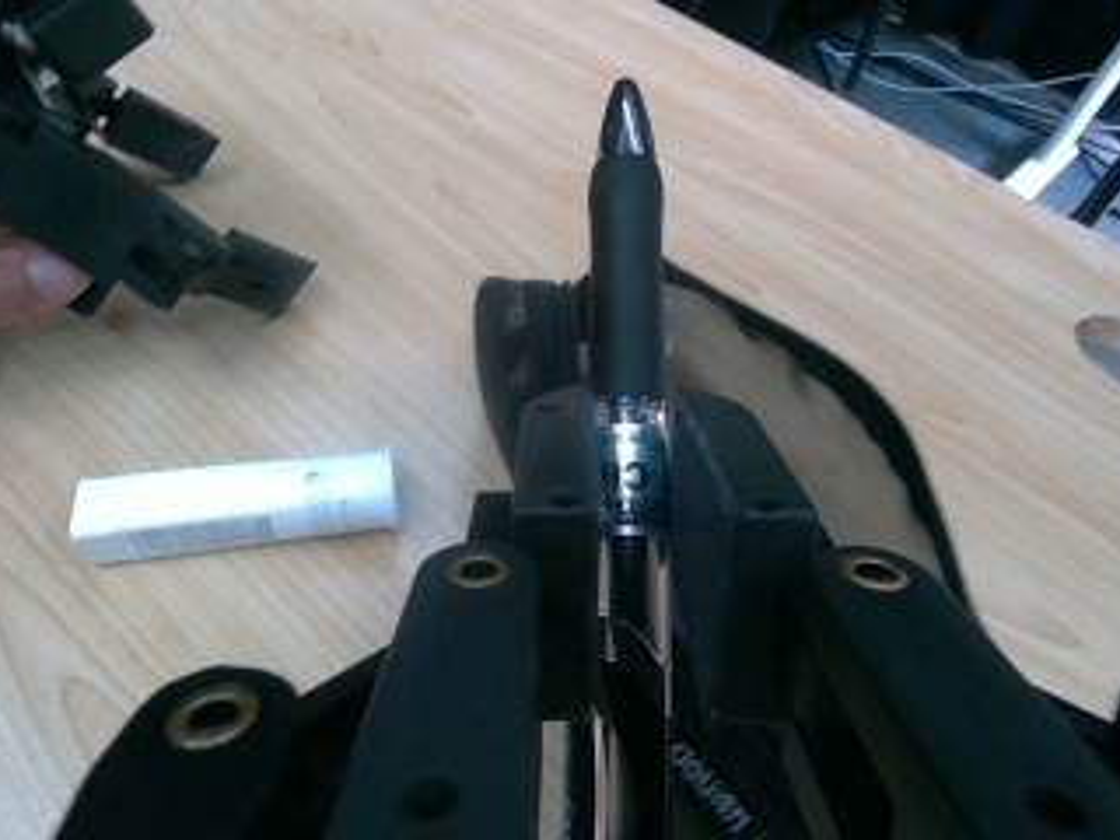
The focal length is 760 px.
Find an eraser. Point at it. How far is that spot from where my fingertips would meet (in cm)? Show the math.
Where the fingertips would meet: pixel (615, 463), depth ≈ 11.2 cm
Eraser: pixel (208, 509), depth ≈ 21.5 cm
Ahead = object depth − fingertip depth = 21.5 − 11.2 = 10.3 cm
Right of the fingertips ≈ -10.7 cm
Down from the fingertips ≈ 1.9 cm
Distance = √(ahead² + right² + down²) = √(10.3² + (-10.7)² + 1.9²) = 15.0 cm
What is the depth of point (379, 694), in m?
0.057
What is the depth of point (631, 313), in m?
0.117
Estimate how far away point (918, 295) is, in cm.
35.0
